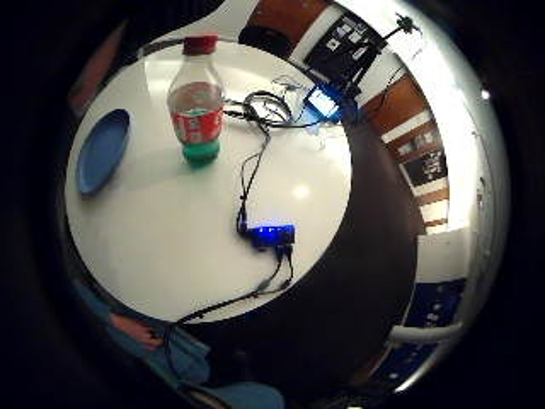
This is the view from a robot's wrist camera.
Between the spot at pixel [339, 297] and the spot at pixel [184, 179], the one that lies farther from the camera is the spot at pixel [339, 297].
Between the spot at pixel [223, 282] and the spot at pixel [321, 157], the one that lies farther from the camera is the spot at pixel [321, 157].
Between the spot at pixel [355, 150] and the spot at pixel [375, 280], the one that lies farther from the camera is the spot at pixel [355, 150].
Along the camera's viewing axis, the spot at pixel [206, 232] is 21cm out.
Taking depth into account, the spot at pixel [355, 150] and the spot at pixel [206, 232] are 245cm apart.
